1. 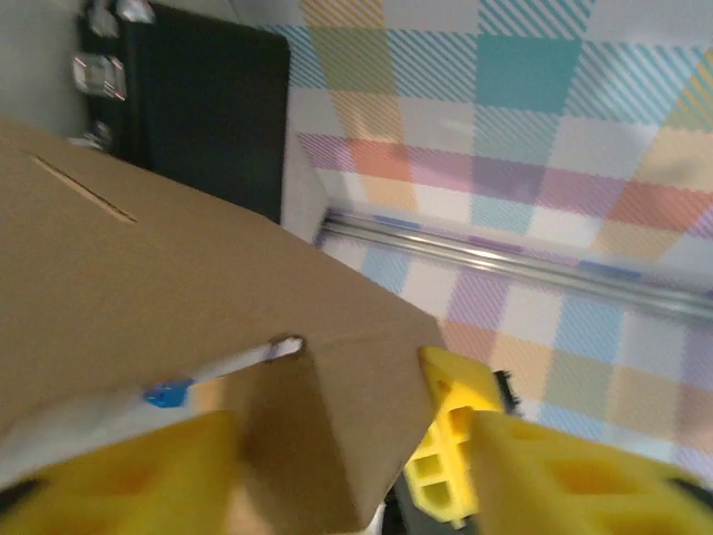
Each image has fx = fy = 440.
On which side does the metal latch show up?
left
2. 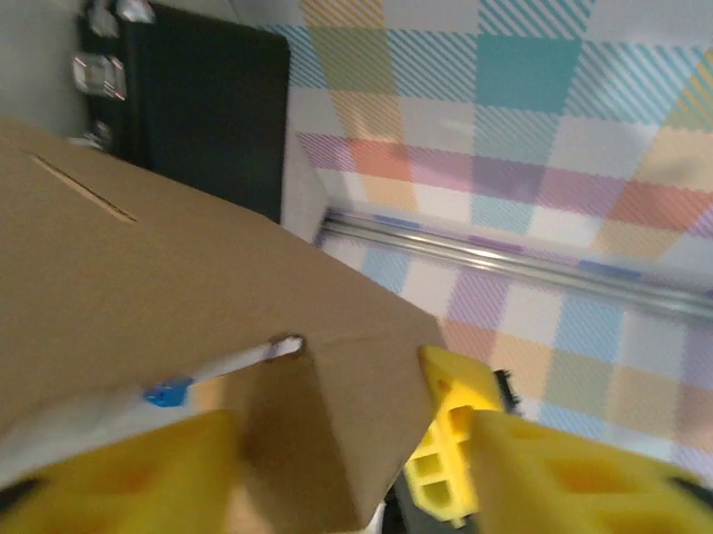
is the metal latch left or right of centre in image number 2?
left
